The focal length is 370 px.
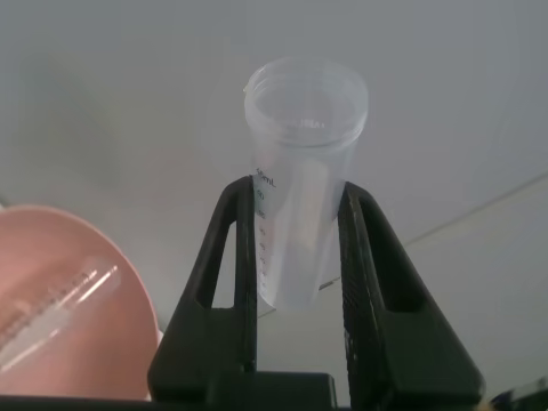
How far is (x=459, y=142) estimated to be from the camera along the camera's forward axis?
0.32m

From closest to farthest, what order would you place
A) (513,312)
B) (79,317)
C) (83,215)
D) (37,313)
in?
(37,313) → (79,317) → (83,215) → (513,312)

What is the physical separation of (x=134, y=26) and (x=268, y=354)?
1.233ft

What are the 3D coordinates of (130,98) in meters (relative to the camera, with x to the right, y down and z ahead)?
(-0.103, -0.076, 0.263)

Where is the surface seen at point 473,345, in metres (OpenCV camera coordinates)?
(0.268, 0.188, 0.500)

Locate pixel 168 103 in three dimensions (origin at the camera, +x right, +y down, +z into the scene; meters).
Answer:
(-0.077, -0.074, 0.268)

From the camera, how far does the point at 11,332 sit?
22.7 cm

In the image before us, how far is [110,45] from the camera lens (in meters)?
0.24

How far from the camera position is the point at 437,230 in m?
0.38

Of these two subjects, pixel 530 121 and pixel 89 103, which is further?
pixel 530 121

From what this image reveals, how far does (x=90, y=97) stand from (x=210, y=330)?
239 millimetres

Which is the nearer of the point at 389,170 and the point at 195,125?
the point at 195,125

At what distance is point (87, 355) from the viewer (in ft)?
0.85

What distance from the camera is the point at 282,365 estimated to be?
1.537ft

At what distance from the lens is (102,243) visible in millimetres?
270

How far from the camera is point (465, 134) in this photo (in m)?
0.32

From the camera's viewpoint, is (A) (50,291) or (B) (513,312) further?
(B) (513,312)

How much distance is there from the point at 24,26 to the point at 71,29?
1.12 inches

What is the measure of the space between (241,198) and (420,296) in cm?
6.1

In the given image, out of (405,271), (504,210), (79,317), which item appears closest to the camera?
(405,271)

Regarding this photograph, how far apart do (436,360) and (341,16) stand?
0.24 m

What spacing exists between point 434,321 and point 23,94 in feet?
0.95

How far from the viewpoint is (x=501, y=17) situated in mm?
270
